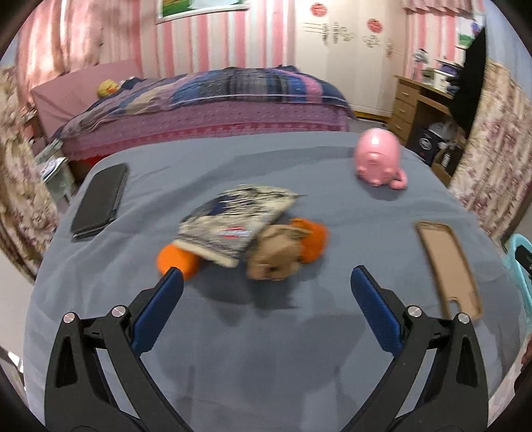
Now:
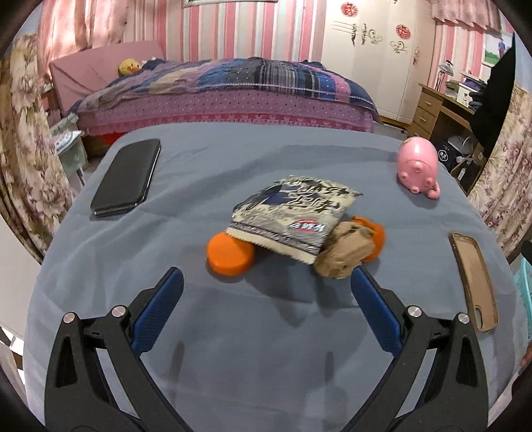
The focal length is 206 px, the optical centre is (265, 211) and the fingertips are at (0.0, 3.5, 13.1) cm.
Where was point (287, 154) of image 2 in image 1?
[238, 164]
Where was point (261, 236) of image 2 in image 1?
[197, 244]
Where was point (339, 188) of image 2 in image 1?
[276, 192]
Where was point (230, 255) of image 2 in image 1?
[175, 263]
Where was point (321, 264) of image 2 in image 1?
[249, 267]
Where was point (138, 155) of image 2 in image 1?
[109, 179]
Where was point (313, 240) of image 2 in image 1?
[234, 246]
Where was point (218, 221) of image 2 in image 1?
[172, 234]
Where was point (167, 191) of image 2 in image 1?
[131, 211]
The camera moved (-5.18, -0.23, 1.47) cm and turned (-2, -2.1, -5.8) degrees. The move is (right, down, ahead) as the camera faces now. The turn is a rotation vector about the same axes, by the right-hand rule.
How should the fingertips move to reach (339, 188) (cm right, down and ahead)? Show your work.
Match in image 1: (276, 192)
Lens distortion: too large to triangulate
Depth ≈ 19.4 cm
Right of the camera ≈ 7.4 cm
Down from the camera ≈ -2.3 cm
Offset = (right, down, depth) − fingertips = (7.4, -2.3, 19.4) − (0.0, 3.5, 13.1) = (7.4, -5.8, 6.3) cm
Between the fingers? no
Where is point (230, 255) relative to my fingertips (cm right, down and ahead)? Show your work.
Match in image 1: (175, 263)
Lens distortion: too large to triangulate
Depth ≈ 16.1 cm
Right of the camera = (x − centre x) × depth ÷ focal length = (230 − 265) × 16.1 ÷ 206 = -2.7 cm
Down from the camera = (y − centre y) × depth ÷ focal length = (255 − 211) × 16.1 ÷ 206 = 3.4 cm
Offset = (right, down, depth) − fingertips = (-2.7, 3.4, 16.1) − (0.0, 3.5, 13.1) = (-2.7, -0.1, 3.0) cm
Between the fingers? no
